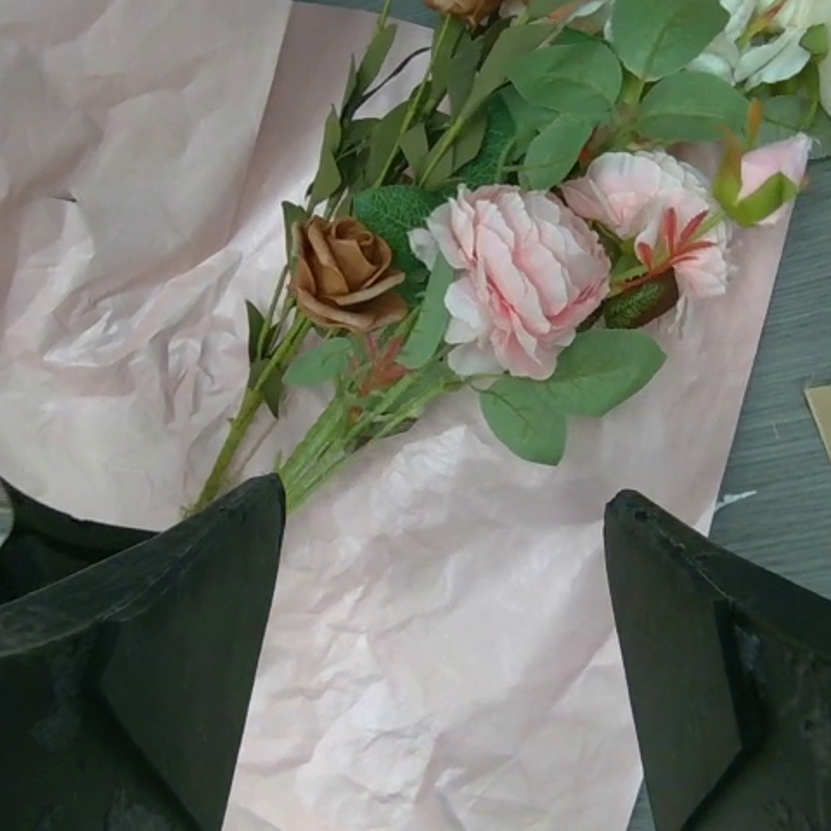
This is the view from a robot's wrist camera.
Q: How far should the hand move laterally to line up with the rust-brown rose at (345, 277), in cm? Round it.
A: 4 centimetres left
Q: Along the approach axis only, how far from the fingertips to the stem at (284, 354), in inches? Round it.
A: 7 inches
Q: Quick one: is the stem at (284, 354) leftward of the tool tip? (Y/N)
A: Y
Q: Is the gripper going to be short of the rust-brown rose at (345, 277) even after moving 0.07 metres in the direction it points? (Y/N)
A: Y
